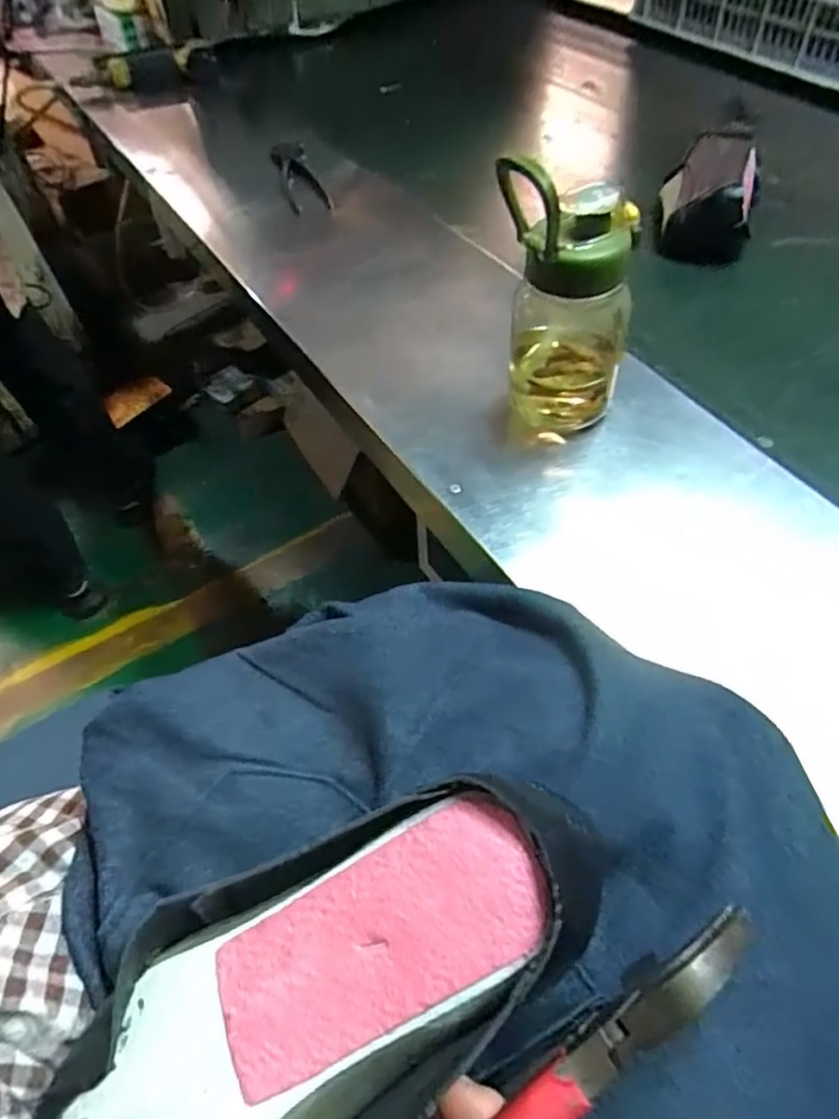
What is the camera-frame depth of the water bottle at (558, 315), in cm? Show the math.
Opposite edges: (538, 162), (555, 441)
Real size parallel to the image plane ~ 21.0 cm
Size in pixels = sqrt((555 - 538)**2 + (441 - 162)**2) = 280 px
Focal length ~ 650 px
Depth = focal length * real size / size in pixels = 650 * 21.0 / 280 = 48.8 cm
